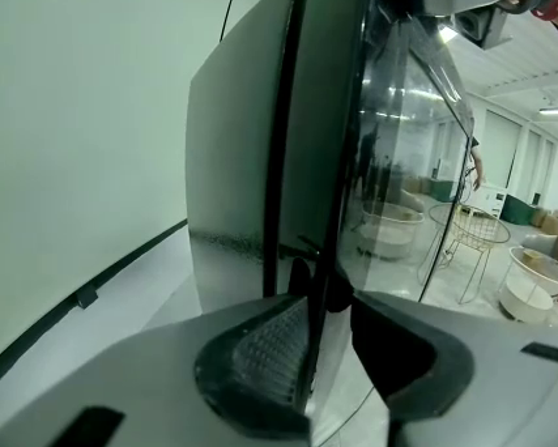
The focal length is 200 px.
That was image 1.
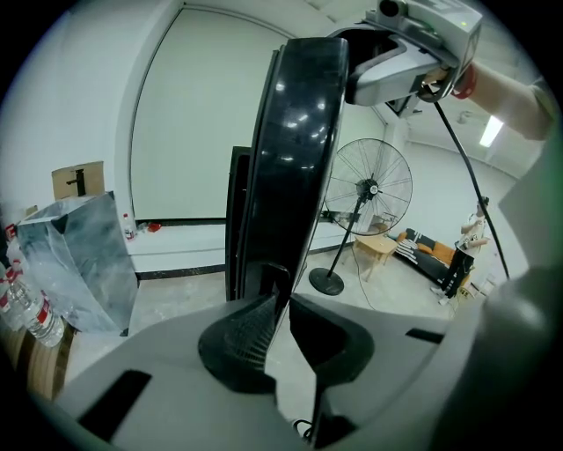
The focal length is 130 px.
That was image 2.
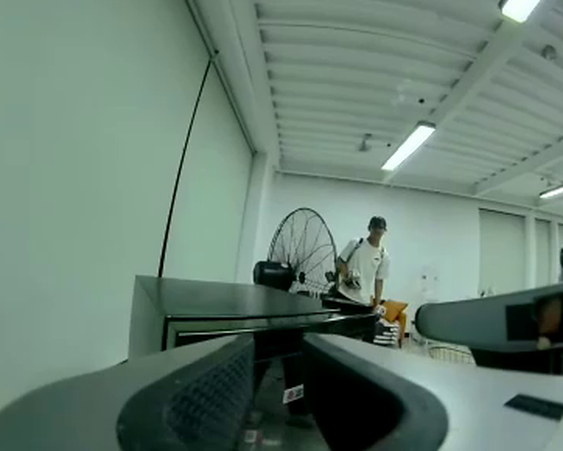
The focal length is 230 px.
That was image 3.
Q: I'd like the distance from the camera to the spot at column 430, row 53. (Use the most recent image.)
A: Relative to the camera, the spot at column 430, row 53 sits at a depth of 151.5 centimeters.
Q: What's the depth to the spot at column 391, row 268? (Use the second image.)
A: From the look of it, the spot at column 391, row 268 is 187.6 centimeters from the camera.
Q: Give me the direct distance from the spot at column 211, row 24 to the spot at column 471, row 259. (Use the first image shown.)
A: The vector from the spot at column 211, row 24 to the spot at column 471, row 259 has a length of 332.5 centimeters.
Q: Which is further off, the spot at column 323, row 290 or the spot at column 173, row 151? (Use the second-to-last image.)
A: Between the spot at column 323, row 290 and the spot at column 173, row 151, the object deeper in the scene is the spot at column 323, row 290.
